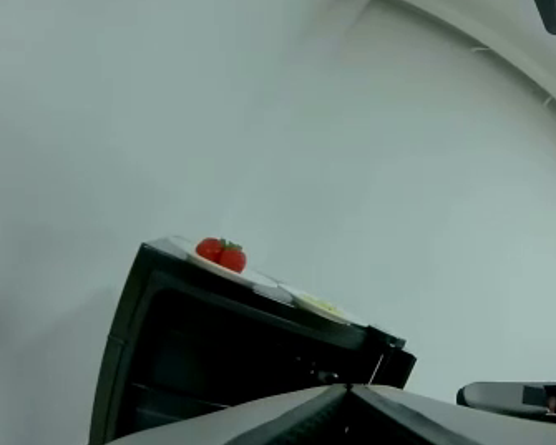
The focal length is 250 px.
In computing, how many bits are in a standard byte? Eight bits
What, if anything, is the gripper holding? The gripper doesn't appear to be holding anything.
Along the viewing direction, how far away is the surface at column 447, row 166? 99.2 cm
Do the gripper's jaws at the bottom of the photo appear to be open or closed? The gripper appears to be closed, with its jaws meeting near the bottom centre.
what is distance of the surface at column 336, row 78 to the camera 112.2 cm
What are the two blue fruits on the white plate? They're red, not blue; they look like strawberries or tomatoes.
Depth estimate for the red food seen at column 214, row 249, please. 30.6 cm
